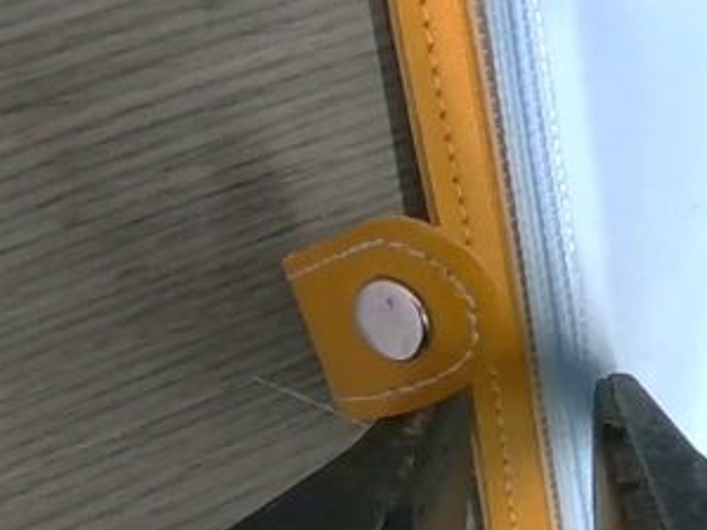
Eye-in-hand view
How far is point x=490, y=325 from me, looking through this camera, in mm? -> roughly 138 mm
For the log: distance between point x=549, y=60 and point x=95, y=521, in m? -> roughly 0.086 m
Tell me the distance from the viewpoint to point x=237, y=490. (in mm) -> roughly 148 mm
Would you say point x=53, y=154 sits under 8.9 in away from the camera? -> yes
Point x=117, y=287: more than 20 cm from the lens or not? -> no
